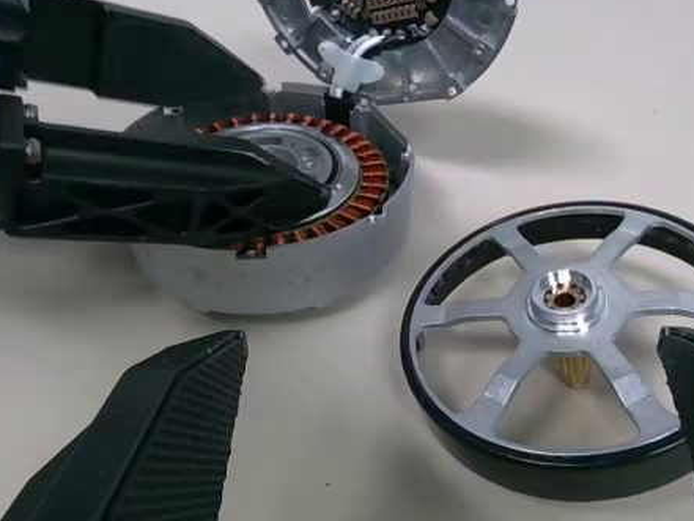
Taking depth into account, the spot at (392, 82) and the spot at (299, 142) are 3.7 cm apart.
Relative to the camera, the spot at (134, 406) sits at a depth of 7.0 cm.
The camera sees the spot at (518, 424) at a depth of 15.2 cm.
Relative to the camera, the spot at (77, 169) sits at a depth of 13.6 cm.
